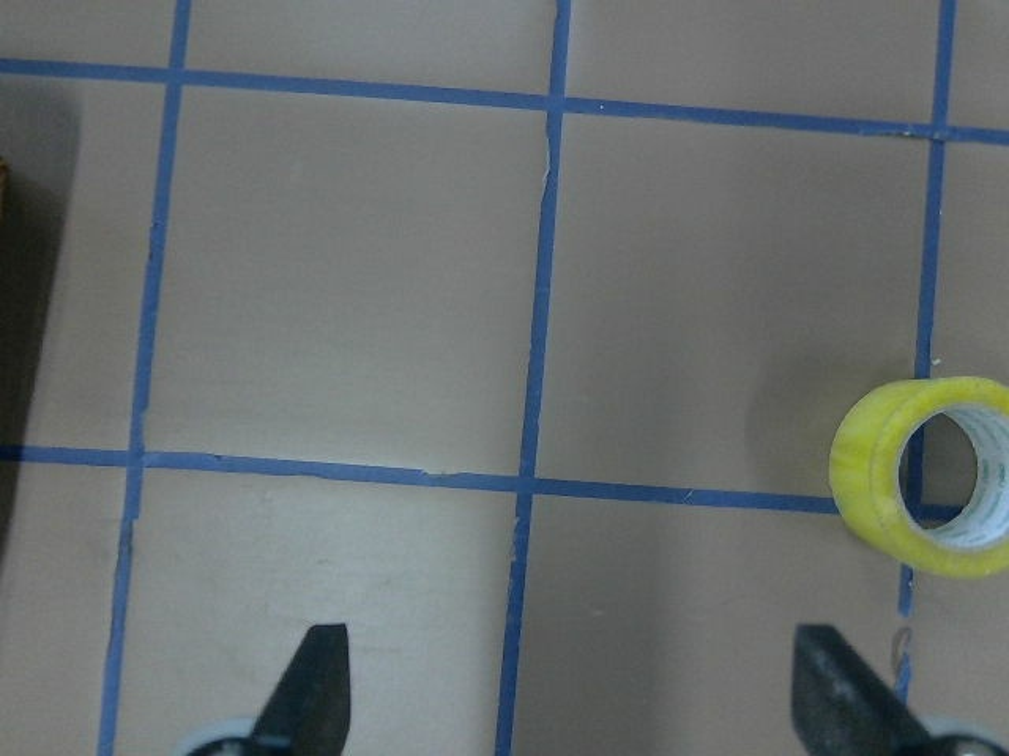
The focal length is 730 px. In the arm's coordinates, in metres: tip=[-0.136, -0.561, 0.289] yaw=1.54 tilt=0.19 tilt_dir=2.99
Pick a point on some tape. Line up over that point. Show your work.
Tape: pixel (968, 547)
Going straight down, the gripper lands at: (523, 508)
Offset right in the image: about 0.249 m
Offset up in the image: about -0.023 m
Image right, in the arm's axes = (cos(yaw), sin(yaw)) = (cos(1.54), sin(1.54)) = (0.031, 1.000)
Image up, in the arm's axes = (-sin(yaw), cos(yaw)) = (-1.000, 0.031)
Move = offset right * image right + offset up * image up = 0.249 * (0.031, 1.000) + (-0.023) * (-1.000, 0.031) = (0.031, 0.248) m
Goal = tip + move = (-0.136, -0.561) + (0.031, 0.248) = (-0.105, -0.313) m
Length of the move = sqrt(0.031^2 + 0.248^2) = 0.250 m
Lined up already (within 0.02 m)? 0.250 >= 0.02, so no
